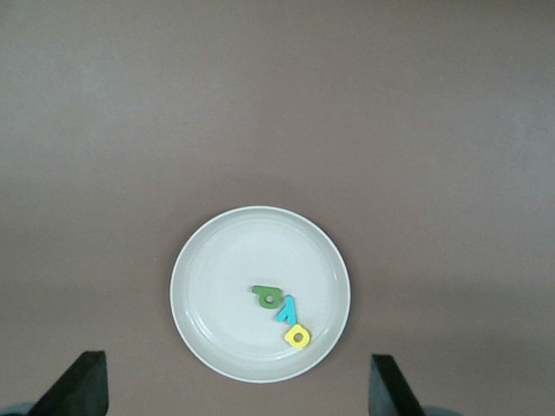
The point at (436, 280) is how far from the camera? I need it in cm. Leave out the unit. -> 50.4
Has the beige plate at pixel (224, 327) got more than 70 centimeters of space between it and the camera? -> no
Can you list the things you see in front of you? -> I see a round white plate and three small letter-shaped pieces in green, blue and yellow, on a plain brownish-grey surface.
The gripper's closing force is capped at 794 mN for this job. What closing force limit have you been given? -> My closing force is limited to 794 mN.
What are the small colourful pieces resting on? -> On the white plate.
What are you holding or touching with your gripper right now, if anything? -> Nothing, my gripper is open and empty.
